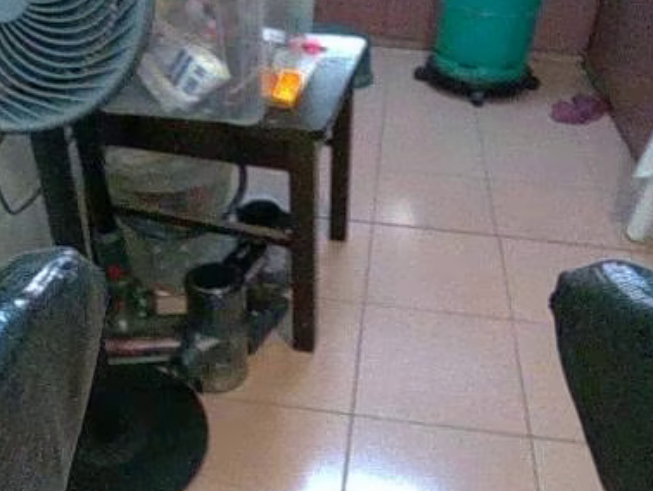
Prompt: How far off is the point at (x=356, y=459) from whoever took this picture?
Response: 1009 millimeters

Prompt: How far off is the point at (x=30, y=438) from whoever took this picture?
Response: 72 millimeters

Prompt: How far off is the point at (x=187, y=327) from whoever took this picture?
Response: 1057 millimeters

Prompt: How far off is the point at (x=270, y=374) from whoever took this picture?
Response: 1138 millimeters

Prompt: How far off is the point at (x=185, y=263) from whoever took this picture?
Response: 1202 millimeters

